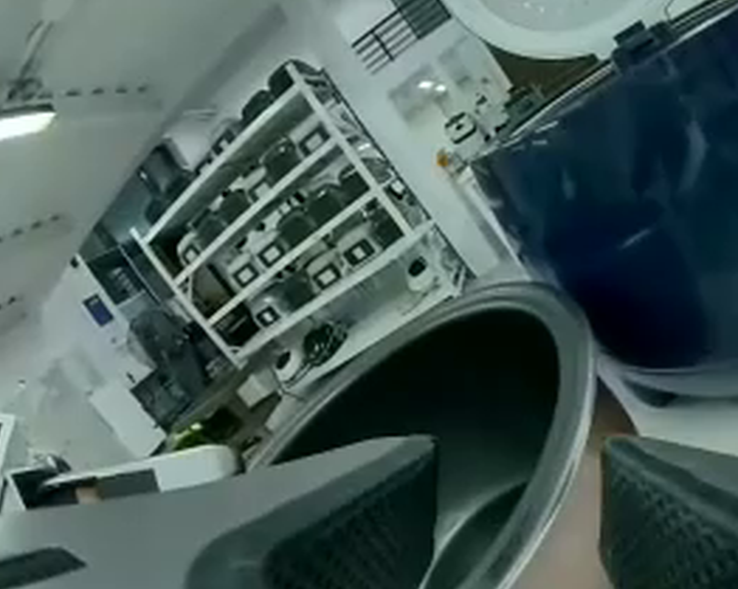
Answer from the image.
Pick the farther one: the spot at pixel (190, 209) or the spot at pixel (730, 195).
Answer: In terms of distance to the camera, between the spot at pixel (190, 209) and the spot at pixel (730, 195) the larger belongs to the spot at pixel (190, 209).
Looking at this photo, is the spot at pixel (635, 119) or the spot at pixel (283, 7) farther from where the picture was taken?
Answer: Between the spot at pixel (283, 7) and the spot at pixel (635, 119), the one that lies farther from the camera is the spot at pixel (283, 7).
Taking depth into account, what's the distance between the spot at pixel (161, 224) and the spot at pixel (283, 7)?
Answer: Straight-line distance, the spot at pixel (161, 224) to the spot at pixel (283, 7): 1.93 metres.
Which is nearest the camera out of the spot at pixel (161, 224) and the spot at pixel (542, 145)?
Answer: Depth-wise, of the spot at pixel (161, 224) and the spot at pixel (542, 145), the nearer is the spot at pixel (542, 145).
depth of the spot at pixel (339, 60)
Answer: Relative to the camera, the spot at pixel (339, 60) sits at a depth of 2.92 metres.
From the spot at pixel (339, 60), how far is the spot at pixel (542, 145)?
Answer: Straight-line distance, the spot at pixel (339, 60) to the spot at pixel (542, 145): 3.22 metres.
